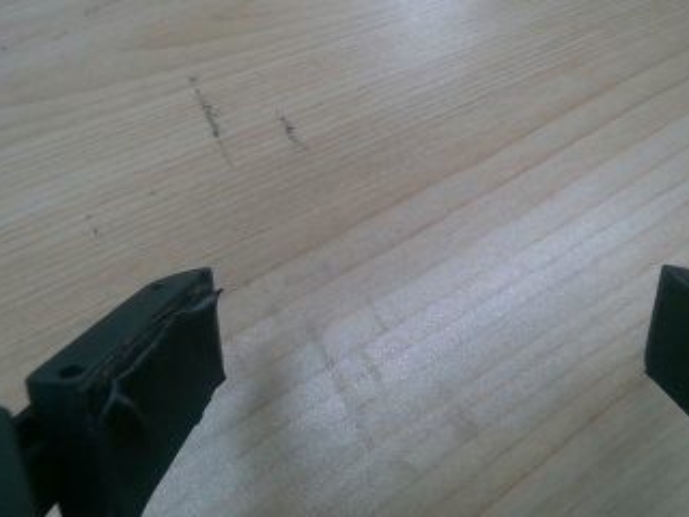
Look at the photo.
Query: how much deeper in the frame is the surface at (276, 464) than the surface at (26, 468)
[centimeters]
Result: about 5.2cm
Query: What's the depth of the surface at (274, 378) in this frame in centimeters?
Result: about 11.6cm
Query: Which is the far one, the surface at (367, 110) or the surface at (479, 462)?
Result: the surface at (367, 110)
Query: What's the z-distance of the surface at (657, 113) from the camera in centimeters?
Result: about 14.1cm
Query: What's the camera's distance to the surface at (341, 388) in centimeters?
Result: about 11.3cm
